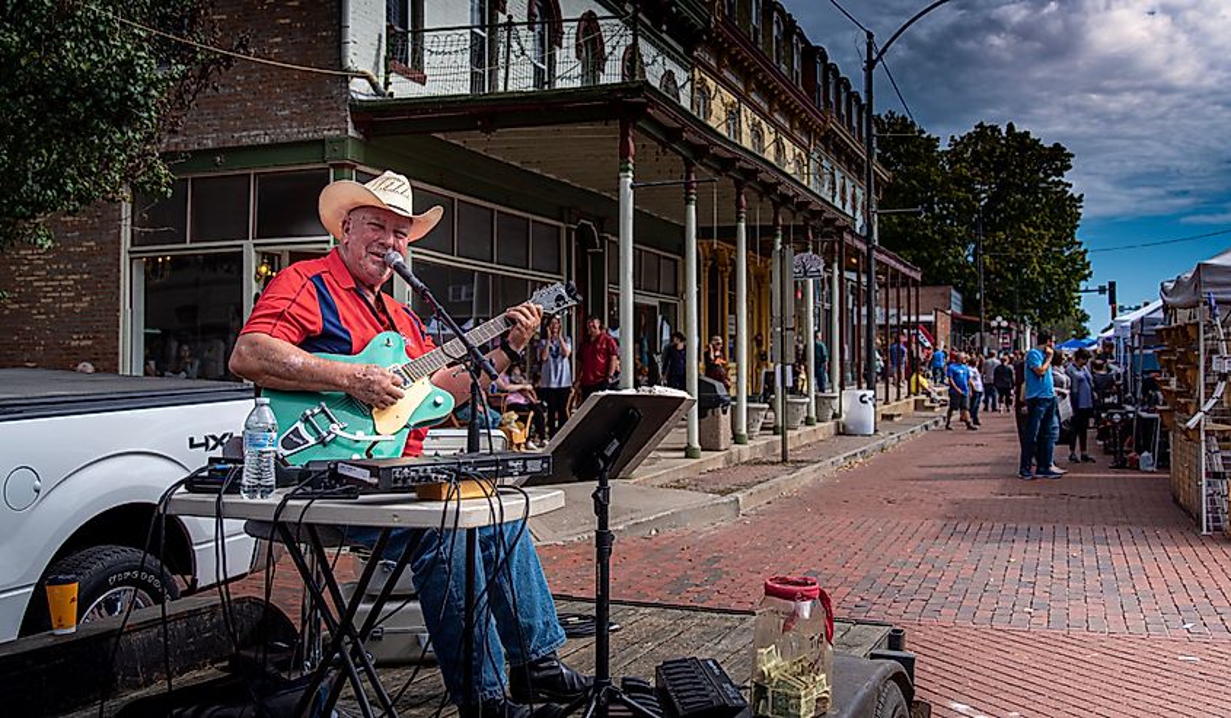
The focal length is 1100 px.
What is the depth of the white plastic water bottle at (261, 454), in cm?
320.5
